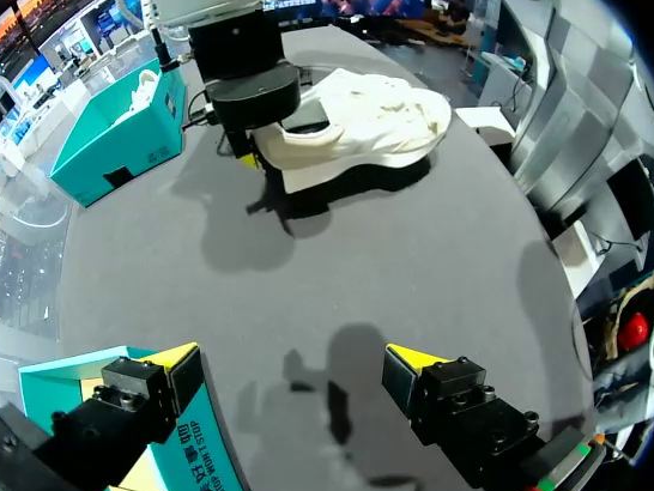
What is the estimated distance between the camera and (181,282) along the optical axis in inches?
12.73

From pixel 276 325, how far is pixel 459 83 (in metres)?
2.79

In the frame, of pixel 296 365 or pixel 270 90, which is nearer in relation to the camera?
pixel 270 90

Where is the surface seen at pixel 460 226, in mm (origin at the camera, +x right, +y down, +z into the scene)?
(207, -30, 353)

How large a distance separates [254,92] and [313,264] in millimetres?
232

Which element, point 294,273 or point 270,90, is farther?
point 294,273

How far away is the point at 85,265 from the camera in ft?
1.10

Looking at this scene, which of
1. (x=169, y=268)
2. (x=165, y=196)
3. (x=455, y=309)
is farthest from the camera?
(x=165, y=196)

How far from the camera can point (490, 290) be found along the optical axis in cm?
31.0

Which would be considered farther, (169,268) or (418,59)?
(418,59)

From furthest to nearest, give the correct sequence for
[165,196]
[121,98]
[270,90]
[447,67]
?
[447,67], [121,98], [165,196], [270,90]

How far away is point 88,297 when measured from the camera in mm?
309

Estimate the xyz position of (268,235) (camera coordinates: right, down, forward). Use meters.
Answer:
(-0.082, -0.015, 0.352)

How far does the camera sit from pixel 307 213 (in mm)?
365

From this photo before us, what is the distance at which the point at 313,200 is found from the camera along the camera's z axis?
375 mm

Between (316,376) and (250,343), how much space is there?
0.09m

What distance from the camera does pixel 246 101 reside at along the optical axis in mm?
140

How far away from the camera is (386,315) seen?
0.30 meters

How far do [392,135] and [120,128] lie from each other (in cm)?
46.1

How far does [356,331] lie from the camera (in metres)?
0.29

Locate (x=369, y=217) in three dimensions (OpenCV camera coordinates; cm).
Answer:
(6.1, -4.1, 36.1)

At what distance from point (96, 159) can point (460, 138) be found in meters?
0.74

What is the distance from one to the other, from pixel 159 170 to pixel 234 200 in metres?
0.22
